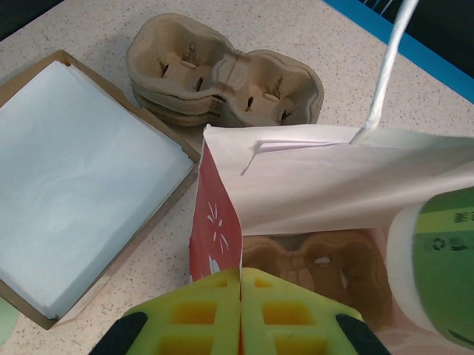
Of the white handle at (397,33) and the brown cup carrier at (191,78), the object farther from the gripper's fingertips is the brown cup carrier.
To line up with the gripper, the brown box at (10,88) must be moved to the right in this image.
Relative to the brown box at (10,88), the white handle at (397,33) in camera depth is closer.
